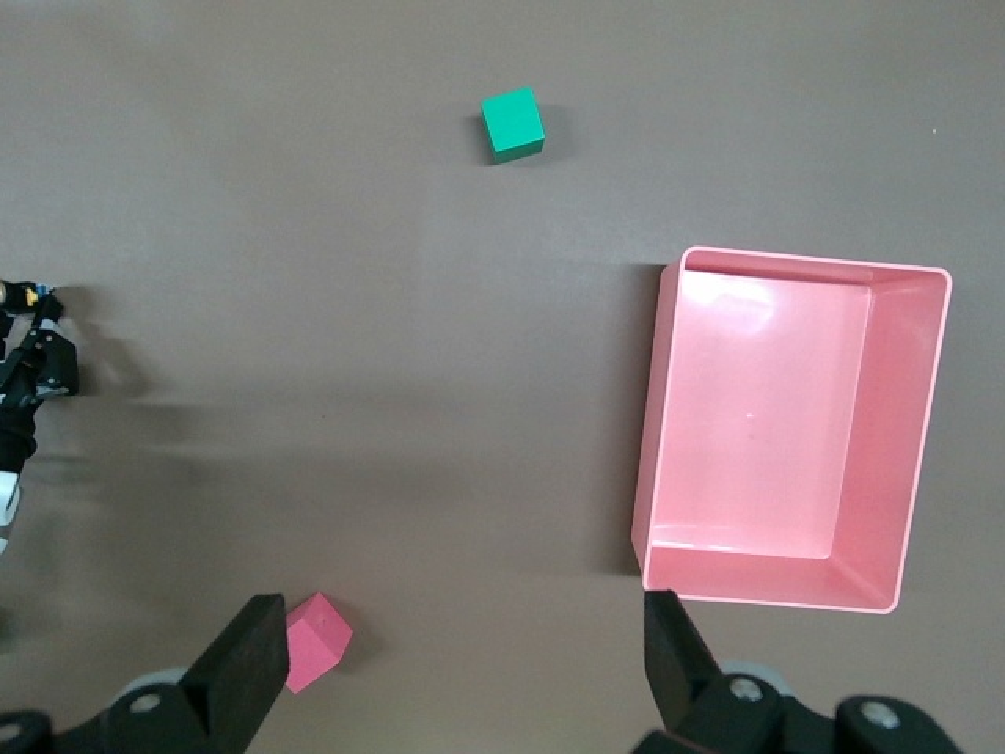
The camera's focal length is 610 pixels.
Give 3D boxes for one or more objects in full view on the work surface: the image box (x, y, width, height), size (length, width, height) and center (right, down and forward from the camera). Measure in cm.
green cube: [482, 88, 63, 75], [5.2, 5.0, 5.3], [1.0, -23.7, 58.1] cm

